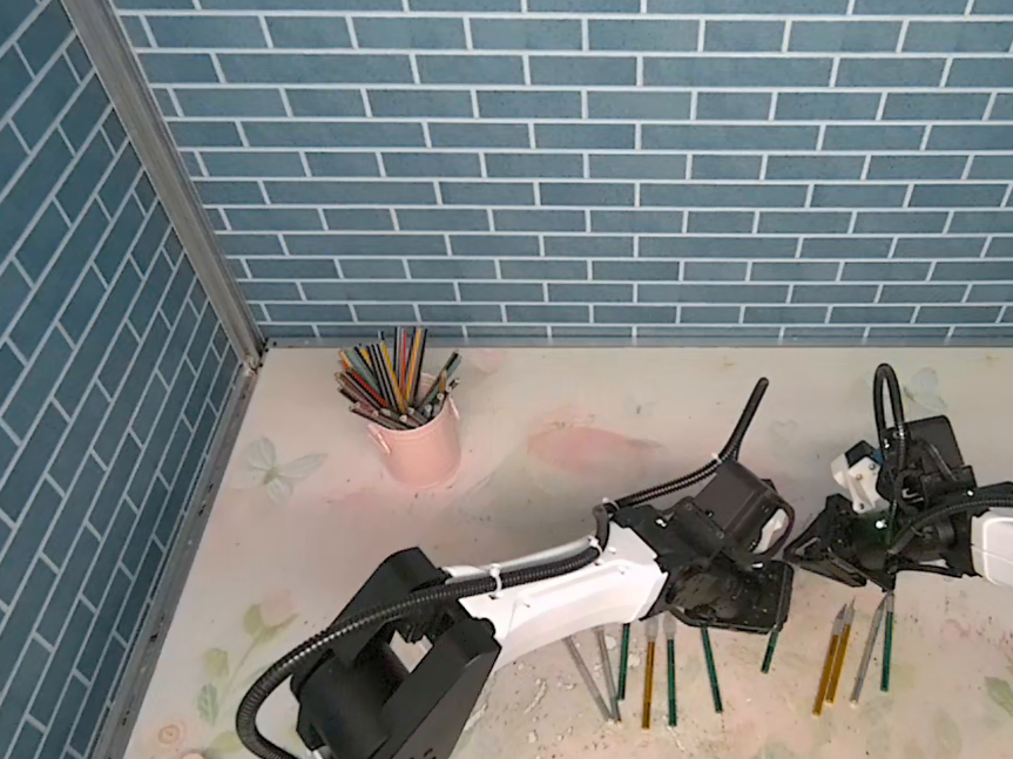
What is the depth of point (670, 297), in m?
1.205
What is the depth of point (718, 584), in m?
0.751
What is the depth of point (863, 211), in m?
1.109
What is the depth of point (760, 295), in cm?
121.1
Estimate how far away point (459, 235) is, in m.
1.124
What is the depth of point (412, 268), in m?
1.176
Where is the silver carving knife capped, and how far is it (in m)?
(869, 658), 0.933 m
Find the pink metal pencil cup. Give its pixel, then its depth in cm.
(430, 455), 103.4 cm
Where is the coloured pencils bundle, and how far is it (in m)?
(382, 380), 1.003 m
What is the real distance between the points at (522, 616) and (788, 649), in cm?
48.8
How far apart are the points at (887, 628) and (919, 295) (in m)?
0.495
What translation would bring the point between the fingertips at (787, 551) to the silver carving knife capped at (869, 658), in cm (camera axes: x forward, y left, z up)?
0.1, -8.9, -11.6
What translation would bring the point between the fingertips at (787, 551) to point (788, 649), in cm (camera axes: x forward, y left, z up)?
1.4, -0.4, -10.9
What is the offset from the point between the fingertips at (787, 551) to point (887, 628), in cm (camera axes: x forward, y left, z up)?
2.7, -11.7, -8.9
